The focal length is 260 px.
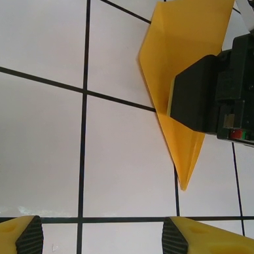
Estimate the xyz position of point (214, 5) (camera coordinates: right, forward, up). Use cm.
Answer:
(7.6, 23.7, 10.6)

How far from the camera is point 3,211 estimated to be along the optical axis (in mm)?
151

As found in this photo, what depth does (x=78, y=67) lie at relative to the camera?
0.695 ft

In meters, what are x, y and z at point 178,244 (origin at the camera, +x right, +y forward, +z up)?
(0.015, 0.078, -0.035)

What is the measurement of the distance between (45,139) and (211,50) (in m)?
0.165

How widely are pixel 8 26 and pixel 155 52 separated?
14.4cm

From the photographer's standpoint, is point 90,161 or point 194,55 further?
point 194,55

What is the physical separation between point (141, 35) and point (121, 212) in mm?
174

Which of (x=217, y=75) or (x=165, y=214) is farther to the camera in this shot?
(x=165, y=214)

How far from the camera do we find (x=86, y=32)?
22.6 centimetres

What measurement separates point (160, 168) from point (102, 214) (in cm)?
7.4

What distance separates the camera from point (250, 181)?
12.76 inches

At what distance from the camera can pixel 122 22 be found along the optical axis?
257 mm

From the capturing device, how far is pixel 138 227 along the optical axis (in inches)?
8.28

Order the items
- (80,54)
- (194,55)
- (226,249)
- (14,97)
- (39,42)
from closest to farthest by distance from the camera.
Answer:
1. (226,249)
2. (14,97)
3. (39,42)
4. (80,54)
5. (194,55)

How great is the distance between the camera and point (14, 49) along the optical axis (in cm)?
18.1

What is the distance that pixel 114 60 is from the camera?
23.8 centimetres
